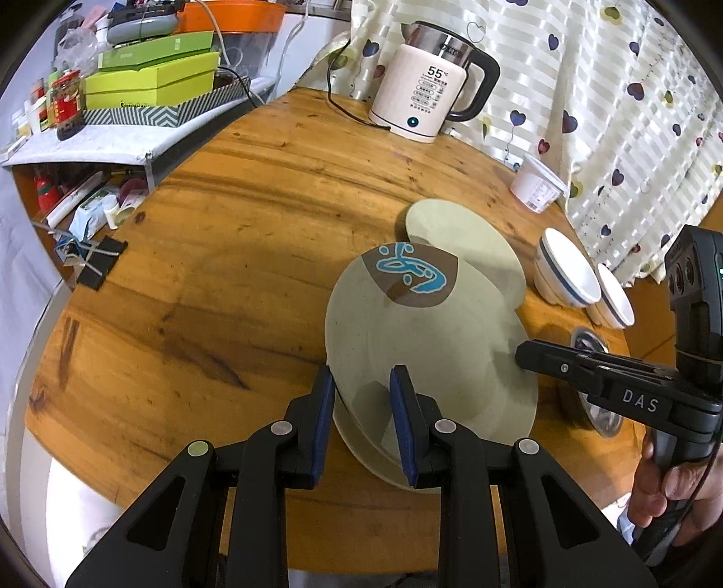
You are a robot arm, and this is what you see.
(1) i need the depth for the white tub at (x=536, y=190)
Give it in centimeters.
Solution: 42.7 cm.
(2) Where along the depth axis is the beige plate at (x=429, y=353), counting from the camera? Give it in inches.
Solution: 6.1 in.
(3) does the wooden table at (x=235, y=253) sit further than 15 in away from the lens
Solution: No.
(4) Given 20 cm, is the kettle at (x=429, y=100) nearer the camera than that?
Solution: No.
